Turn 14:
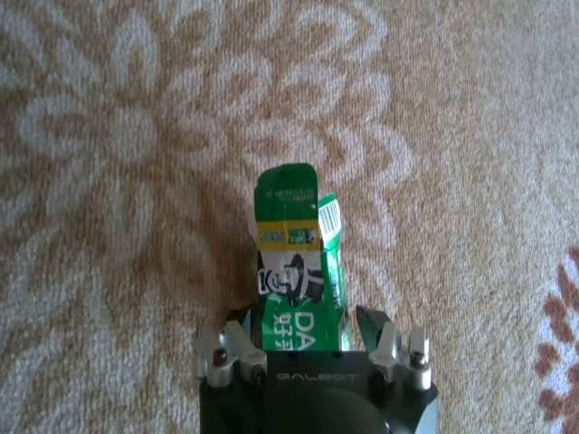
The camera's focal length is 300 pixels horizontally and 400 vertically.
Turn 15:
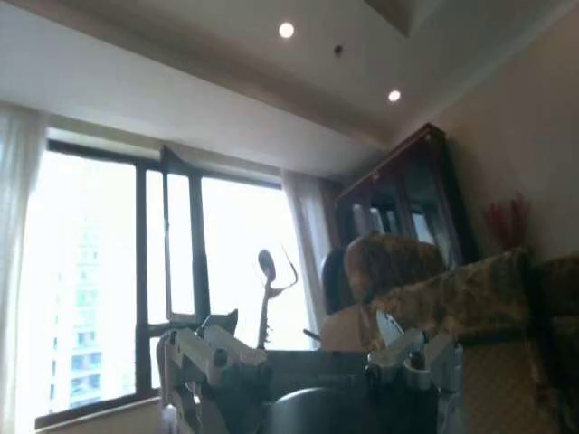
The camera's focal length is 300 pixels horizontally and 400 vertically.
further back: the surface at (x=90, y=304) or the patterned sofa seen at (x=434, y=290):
the surface at (x=90, y=304)
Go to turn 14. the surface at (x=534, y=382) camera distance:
0.279 m
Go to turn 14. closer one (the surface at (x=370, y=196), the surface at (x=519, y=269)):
the surface at (x=370, y=196)
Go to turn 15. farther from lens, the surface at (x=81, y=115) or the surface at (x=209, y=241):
the surface at (x=209, y=241)
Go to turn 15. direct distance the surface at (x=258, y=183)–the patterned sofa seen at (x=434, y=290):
2.986 m
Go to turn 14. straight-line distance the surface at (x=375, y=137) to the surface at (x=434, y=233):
0.083 m
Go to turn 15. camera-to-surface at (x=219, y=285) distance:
3.225 m
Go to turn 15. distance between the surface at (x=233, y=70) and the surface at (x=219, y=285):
1.687 m
